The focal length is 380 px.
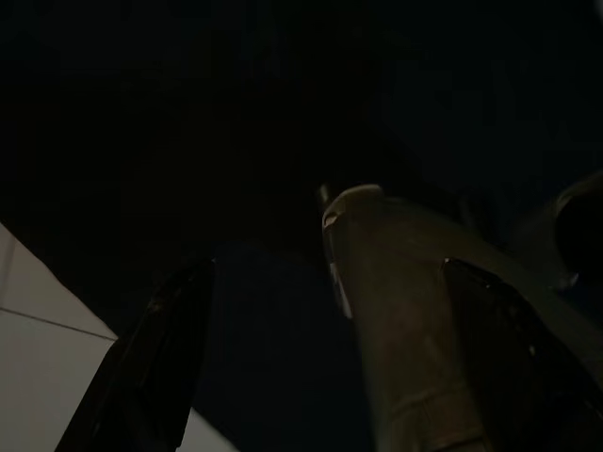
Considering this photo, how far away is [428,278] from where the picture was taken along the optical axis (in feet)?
0.443

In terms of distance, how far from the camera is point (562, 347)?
2.81 inches

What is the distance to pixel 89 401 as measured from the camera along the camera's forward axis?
2.44 inches

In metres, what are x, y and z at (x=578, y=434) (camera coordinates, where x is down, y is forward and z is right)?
(0.038, 0.067, 0.050)

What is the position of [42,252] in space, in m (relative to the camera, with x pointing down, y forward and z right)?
(0.046, 0.628, -0.441)

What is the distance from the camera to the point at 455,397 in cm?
9.4

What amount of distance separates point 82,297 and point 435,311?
681mm

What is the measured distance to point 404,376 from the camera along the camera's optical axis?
105 millimetres

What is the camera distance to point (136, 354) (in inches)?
2.71

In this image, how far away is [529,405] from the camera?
0.071 metres

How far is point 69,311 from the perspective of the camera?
644 millimetres

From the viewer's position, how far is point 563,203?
1.124ft

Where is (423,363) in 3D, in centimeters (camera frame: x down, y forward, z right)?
(3.8, 10.4, 3.4)

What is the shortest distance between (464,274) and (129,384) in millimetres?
79

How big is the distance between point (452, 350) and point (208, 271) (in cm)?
7.0

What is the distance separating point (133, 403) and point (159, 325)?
0.049 feet
